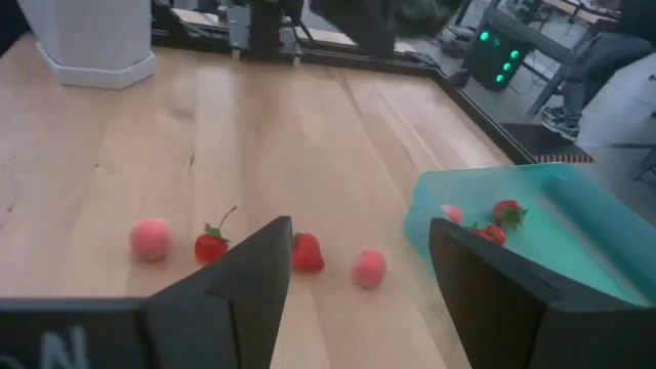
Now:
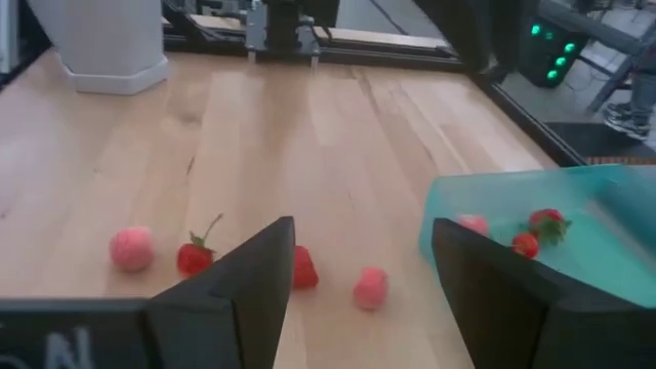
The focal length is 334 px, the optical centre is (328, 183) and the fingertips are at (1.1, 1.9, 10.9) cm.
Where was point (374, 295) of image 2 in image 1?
[373, 276]
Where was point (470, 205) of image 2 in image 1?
[447, 197]
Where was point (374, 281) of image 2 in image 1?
[373, 263]
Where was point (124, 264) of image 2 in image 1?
[145, 255]
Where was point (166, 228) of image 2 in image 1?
[176, 219]
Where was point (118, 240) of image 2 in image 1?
[137, 231]
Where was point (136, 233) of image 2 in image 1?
[154, 224]
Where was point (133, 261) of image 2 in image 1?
[154, 252]
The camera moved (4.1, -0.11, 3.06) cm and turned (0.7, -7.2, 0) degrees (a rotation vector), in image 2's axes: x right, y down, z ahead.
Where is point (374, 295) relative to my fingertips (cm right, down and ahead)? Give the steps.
In image 1: (373, 276)
Lens distortion: small
Corrected for the turn = (373, 276) rotated by (-0.7, 7.2, 0) degrees = (417, 283)
Parallax in x = 417 - 374 = 43 px
Pixels from centre = 417 - 328 = 89 px
Depth = (focal length × move right - pixels from centre × move ahead) / parallax = (334 × 4.1 - 89 × 3.06) / 43 = (1369.4 - 272.34) / 43 = 1097.06 / 43 = 25.5 cm
Right of the camera = (x - centre x) × depth / focal length = (374 - 328) × 25.5 / 334 = 3.5 cm
Down from the camera = (y - centre y) × depth / focal length = (295 - 183) × 25.5 / 334 = 8.6 cm
Offset = (right, down, depth) - fingertips = (3.5, 8.6, 25.5) - (1.1, 1.9, 10.9) = (2.4, 6.7, 14.6) cm
Between the fingers? no
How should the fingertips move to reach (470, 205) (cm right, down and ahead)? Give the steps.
In image 1: (447, 197)
Lens distortion: small
Corrected for the turn = (447, 197) rotated by (-0.7, 7.2, 0) degrees = (497, 202)
Parallax in x = 497 - 470 = 27 px
Pixels from centre = 497 - 328 = 169 px
Depth = (focal length × move right - pixels from centre × move ahead) / parallax = (334 × 4.1 - 169 × 3.06) / 27 = (1369.4 - 517.14) / 27 = 852.26 / 27 = 31.6 cm
Right of the camera ≈ 13.6 cm
Down from the camera ≈ 2.1 cm
Offset = (right, down, depth) - fingertips = (13.6, 2.1, 31.6) - (1.1, 1.9, 10.9) = (12.5, 0.2, 20.7) cm
Between the fingers? no
